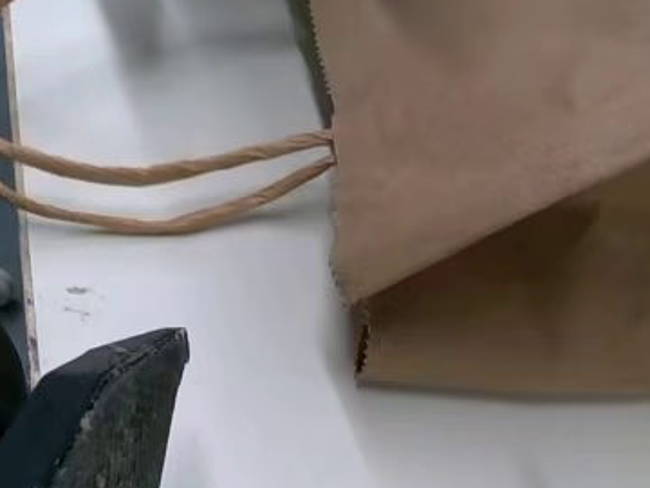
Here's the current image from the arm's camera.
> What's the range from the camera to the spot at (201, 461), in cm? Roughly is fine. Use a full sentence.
In this image, the depth of the spot at (201, 461) is roughly 15 centimeters.
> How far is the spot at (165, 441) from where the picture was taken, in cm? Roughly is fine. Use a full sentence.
Looking through the camera, the spot at (165, 441) is about 10 centimeters away.
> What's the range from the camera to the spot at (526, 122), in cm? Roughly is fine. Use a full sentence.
The depth of the spot at (526, 122) is 14 centimeters.
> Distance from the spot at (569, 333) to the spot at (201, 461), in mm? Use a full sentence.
Measured in 3D, the distance from the spot at (201, 461) to the spot at (569, 333) is 86 millimeters.
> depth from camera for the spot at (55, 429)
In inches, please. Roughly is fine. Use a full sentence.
The spot at (55, 429) appears at a camera distance of 3 inches.
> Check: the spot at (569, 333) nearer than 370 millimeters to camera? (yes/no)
yes
